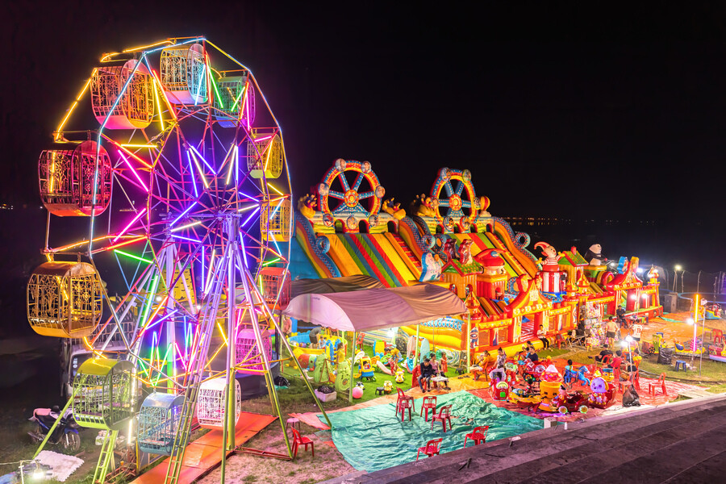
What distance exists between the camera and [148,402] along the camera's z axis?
8414mm

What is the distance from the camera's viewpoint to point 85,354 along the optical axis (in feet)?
36.1

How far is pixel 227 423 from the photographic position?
884cm

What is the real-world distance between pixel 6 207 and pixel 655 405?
27.1m

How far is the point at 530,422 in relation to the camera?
11.3 m

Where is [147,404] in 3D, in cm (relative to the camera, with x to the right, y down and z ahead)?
(-356, 268, 838)

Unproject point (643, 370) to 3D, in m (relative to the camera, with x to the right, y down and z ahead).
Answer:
(8.82, 4.05, 16.00)

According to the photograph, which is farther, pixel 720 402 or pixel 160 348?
pixel 160 348

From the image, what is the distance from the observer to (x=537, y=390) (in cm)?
1299

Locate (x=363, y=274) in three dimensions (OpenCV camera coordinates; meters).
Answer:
(0.01, 1.14, 17.73)

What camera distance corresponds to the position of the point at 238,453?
9.31m

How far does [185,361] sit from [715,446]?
871 centimetres

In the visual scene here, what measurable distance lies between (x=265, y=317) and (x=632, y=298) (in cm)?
1915

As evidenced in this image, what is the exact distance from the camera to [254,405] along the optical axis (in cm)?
1189

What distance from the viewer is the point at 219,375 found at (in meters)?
10.1

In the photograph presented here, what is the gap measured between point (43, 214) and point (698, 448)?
91.3ft

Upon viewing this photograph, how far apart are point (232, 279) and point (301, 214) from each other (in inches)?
353

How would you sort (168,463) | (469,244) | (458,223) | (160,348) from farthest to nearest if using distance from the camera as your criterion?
(458,223)
(469,244)
(160,348)
(168,463)

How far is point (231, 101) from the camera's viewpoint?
413 inches

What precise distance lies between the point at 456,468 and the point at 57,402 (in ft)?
32.9

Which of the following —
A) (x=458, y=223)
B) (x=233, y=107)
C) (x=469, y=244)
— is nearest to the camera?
(x=233, y=107)

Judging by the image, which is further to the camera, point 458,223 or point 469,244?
point 458,223

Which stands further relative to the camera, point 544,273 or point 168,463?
point 544,273
